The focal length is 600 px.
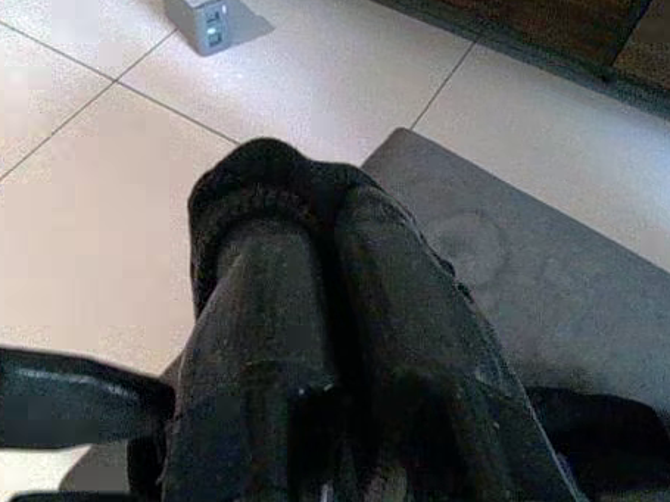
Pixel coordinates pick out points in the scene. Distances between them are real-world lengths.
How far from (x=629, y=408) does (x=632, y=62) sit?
73.8cm

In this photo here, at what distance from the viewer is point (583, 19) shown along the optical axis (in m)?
1.078

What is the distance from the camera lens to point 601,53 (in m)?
1.044

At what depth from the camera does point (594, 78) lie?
122.7 centimetres

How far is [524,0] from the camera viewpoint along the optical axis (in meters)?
1.103

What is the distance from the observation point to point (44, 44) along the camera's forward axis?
119.6cm

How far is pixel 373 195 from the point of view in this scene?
8.9 cm

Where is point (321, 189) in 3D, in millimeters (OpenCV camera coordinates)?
(-2, -9, 90)

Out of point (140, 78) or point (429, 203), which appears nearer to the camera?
point (429, 203)

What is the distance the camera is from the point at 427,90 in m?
1.187

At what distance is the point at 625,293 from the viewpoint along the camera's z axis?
0.548m

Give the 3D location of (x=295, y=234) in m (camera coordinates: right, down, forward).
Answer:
(-0.005, -0.002, 0.078)

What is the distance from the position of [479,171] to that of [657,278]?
190mm

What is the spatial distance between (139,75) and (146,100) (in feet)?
0.239

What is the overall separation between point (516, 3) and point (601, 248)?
69.2cm

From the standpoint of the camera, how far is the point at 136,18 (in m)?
1.250

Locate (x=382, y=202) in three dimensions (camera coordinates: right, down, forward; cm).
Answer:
(0.7, -0.7, 8.7)

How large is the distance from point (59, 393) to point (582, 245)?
52.2cm

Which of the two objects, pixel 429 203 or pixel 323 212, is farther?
pixel 429 203

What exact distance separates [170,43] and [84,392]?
3.915 feet

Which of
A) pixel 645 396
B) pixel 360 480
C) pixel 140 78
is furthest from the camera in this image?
pixel 140 78

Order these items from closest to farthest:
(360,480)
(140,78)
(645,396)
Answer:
(360,480), (645,396), (140,78)
